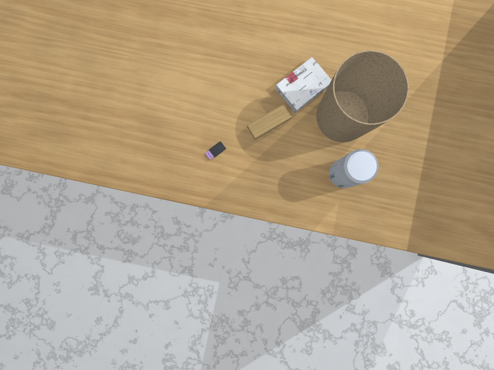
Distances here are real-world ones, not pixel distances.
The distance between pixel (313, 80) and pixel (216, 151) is 21.5 centimeters.
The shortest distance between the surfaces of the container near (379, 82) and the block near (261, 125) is 4.5 centimeters.
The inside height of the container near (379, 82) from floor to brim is 18.6 centimeters.
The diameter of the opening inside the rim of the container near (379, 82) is 10.4 centimeters.
